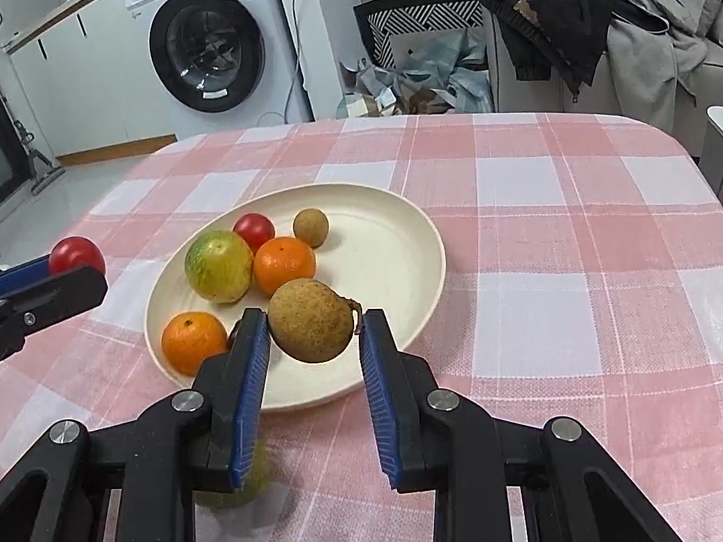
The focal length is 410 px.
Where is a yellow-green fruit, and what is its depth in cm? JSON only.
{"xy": [217, 260], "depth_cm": 25.2}
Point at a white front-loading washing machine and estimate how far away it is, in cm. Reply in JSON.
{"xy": [205, 8], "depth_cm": 124.3}
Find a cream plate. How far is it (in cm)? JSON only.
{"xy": [381, 254], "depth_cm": 27.8}
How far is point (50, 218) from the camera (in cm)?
172.1
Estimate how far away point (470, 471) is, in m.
0.058
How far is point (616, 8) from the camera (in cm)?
74.4
